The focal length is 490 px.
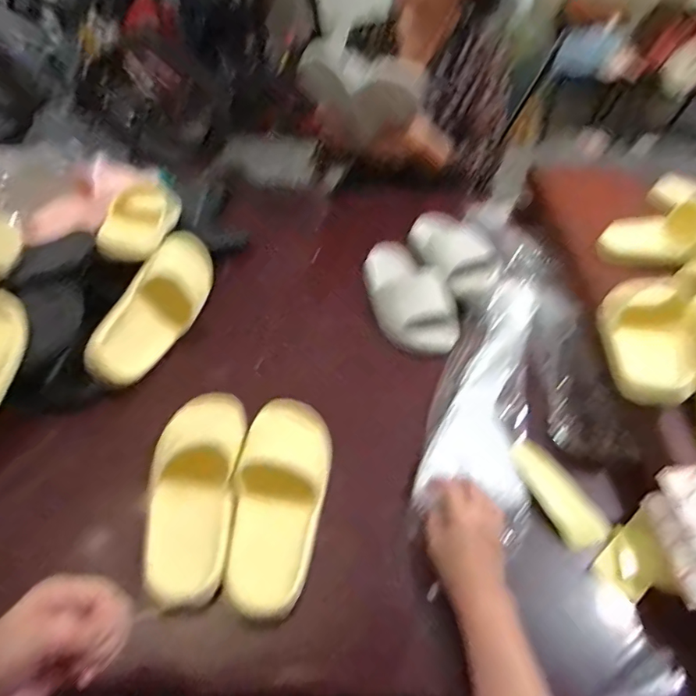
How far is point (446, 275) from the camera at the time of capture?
82.7 centimetres

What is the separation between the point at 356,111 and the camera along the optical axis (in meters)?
1.02

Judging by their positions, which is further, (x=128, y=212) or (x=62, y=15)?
(x=62, y=15)

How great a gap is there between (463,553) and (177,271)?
0.54 metres

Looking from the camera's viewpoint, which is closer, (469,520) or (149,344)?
(469,520)

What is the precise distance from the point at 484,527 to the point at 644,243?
0.60 metres

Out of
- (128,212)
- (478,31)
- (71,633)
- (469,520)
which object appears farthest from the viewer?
(478,31)

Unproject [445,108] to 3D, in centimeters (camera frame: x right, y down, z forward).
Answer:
(23.3, -57.5, 116.8)

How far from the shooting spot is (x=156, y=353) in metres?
0.70

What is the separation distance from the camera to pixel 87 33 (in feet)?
7.44

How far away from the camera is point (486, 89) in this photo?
3.810 ft

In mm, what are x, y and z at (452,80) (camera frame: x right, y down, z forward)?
(249, -633, 1154)

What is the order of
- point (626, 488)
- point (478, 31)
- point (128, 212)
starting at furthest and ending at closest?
1. point (478, 31)
2. point (128, 212)
3. point (626, 488)

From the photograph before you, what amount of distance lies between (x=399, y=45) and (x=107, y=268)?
91.0 cm

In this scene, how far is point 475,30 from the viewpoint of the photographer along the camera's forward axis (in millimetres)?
1121

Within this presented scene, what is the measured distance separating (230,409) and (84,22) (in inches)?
94.48

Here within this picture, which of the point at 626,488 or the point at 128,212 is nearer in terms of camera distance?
the point at 626,488

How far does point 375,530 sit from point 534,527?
0.630ft

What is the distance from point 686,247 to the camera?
801 mm

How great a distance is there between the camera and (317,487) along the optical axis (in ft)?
1.80

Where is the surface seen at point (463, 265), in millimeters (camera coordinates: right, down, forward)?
(194, -139, 820)

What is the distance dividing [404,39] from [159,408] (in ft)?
3.37

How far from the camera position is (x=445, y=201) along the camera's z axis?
118.9 centimetres
